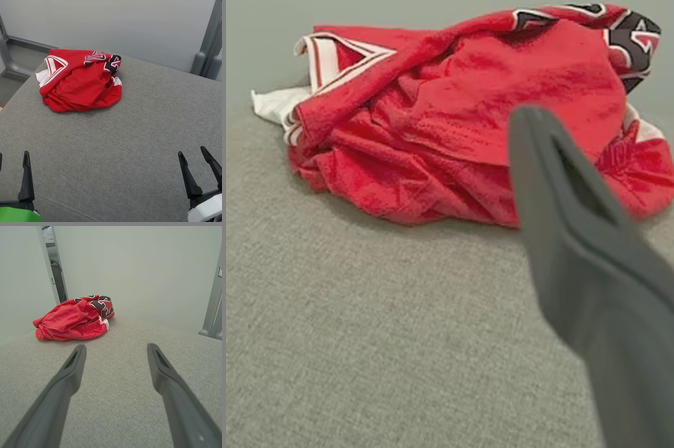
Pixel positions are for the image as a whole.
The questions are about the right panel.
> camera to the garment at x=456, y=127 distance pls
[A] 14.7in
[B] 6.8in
A
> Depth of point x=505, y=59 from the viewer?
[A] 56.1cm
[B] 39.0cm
B
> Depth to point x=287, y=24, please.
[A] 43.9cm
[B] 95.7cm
B
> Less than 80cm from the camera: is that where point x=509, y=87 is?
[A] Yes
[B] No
A
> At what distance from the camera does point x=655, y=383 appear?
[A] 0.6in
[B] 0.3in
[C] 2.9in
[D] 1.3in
C
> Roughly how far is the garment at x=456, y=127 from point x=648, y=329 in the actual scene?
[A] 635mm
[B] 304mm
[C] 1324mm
B
